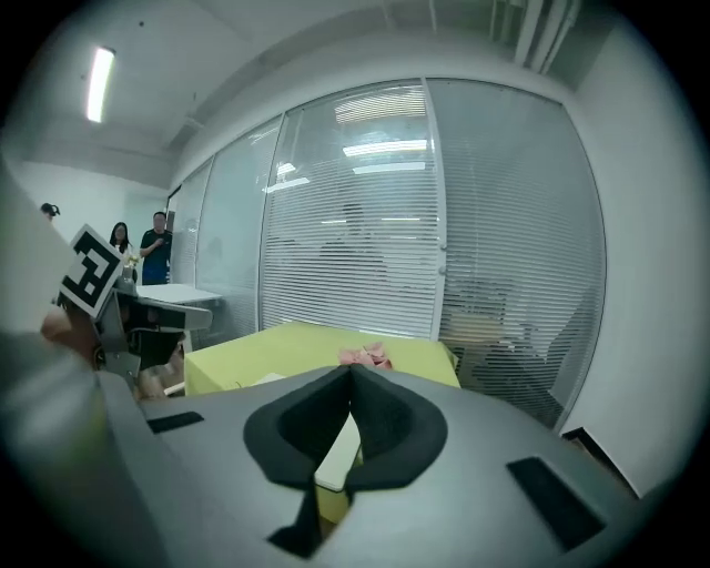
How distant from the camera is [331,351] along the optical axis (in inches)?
22.21

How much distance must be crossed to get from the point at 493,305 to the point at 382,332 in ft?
1.71

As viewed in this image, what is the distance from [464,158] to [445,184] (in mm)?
195

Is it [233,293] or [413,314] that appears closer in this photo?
[413,314]

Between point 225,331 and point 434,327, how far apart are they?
1.50 meters

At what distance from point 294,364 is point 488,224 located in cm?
93.4

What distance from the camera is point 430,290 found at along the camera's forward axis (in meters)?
0.69

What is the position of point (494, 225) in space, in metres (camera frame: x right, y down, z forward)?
(0.620, -0.248, 0.606)

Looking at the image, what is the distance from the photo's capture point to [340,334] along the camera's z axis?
0.74 metres

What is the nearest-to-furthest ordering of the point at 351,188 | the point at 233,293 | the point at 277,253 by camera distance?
the point at 351,188 → the point at 277,253 → the point at 233,293

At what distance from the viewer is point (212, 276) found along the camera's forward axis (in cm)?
118.4

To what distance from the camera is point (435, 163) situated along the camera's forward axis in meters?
0.67

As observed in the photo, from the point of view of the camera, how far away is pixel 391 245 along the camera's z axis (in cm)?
74.4

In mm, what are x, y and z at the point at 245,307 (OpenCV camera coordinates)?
(-766, 186, 1043)

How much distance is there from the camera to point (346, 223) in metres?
0.81

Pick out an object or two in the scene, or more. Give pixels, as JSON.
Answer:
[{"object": "page", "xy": [338, 448]}]

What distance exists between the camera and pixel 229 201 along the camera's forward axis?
3.653 ft

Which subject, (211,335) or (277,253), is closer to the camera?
(277,253)
